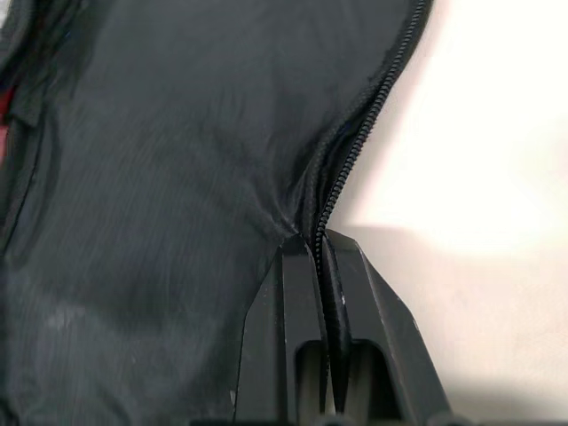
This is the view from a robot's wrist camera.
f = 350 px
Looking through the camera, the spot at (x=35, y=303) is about 12.3 centimeters away.
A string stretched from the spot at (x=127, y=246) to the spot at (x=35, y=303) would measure 4.1 centimeters.
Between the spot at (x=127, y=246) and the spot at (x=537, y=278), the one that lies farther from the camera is the spot at (x=127, y=246).
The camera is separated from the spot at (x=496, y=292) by 9.4 centimeters.
